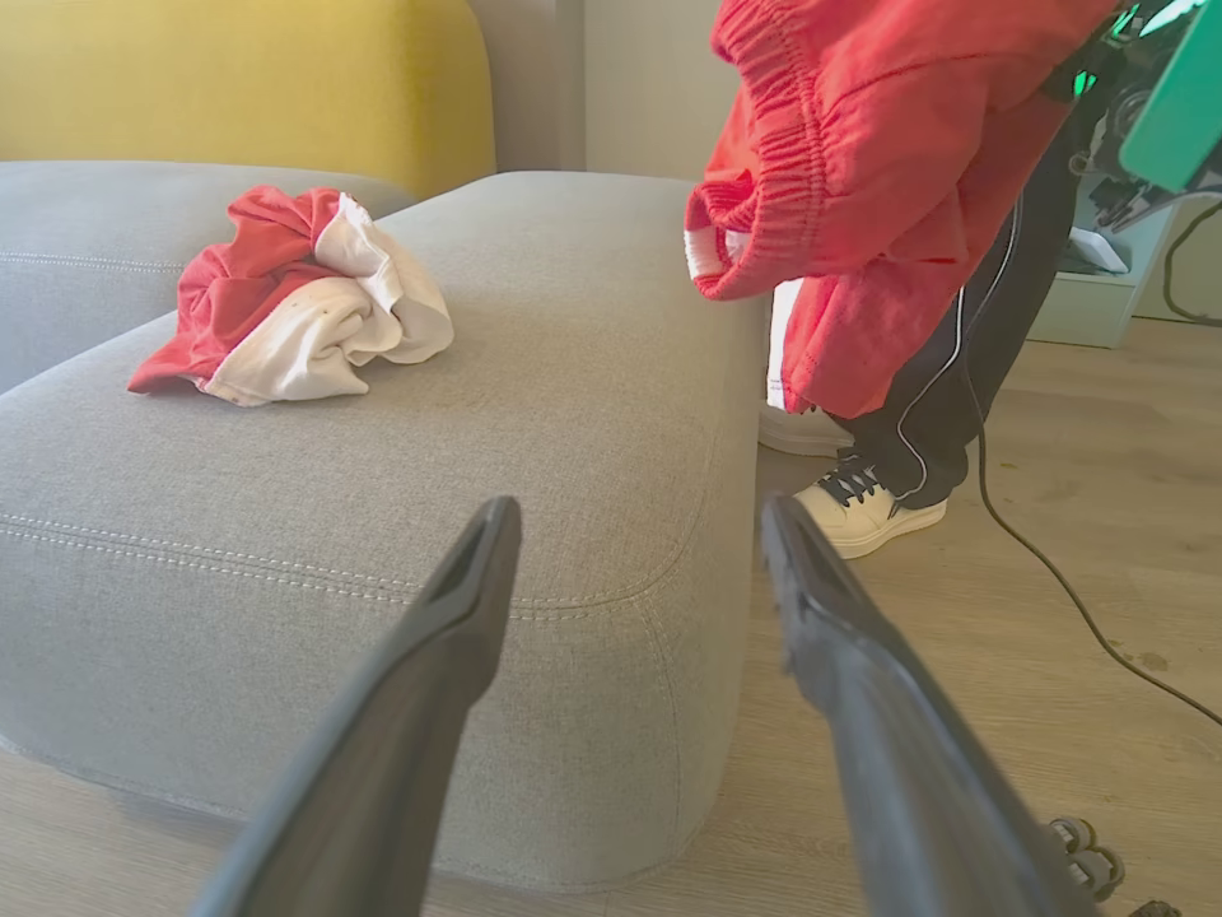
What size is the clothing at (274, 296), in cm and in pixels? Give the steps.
Actual size ≈ 18.9 cm
Edge pixels: (179, 292), (444, 304)
Apparent size = √((444 − 179)² + (304 − 292)²) = 265 px
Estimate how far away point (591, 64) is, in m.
1.51
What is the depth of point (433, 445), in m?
0.37
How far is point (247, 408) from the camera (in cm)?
39.1
